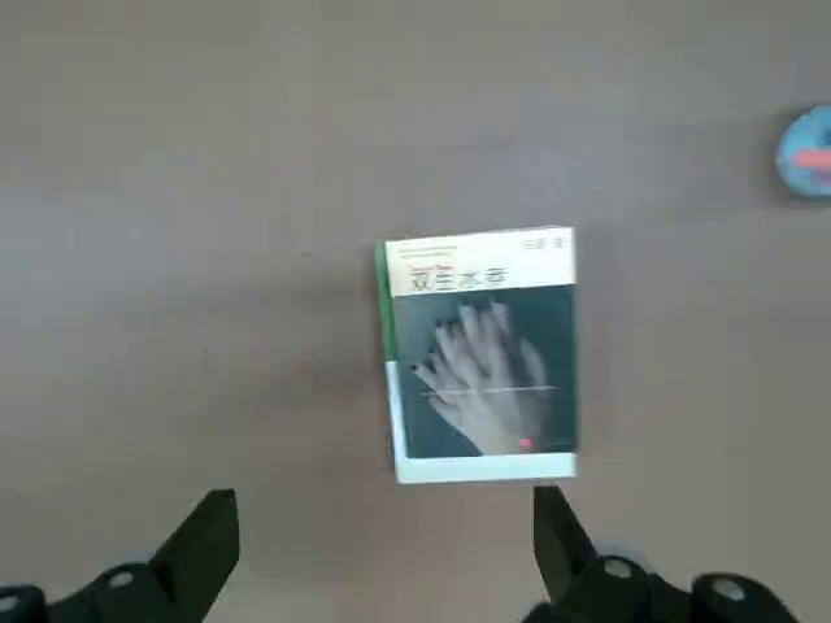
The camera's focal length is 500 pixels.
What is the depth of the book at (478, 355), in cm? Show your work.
True span ≈ 24.3 cm
Endpoints: (473, 233), (485, 480)
Apparent span = sqrt((485 - 473)^2 + (480 - 233)^2) = 247 px
Distance = focal length * true span / apparent span = 500 * 24.3 / 247 = 49.2 cm
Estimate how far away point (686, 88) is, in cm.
47.4
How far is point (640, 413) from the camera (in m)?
0.523
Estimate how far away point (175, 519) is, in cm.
56.7
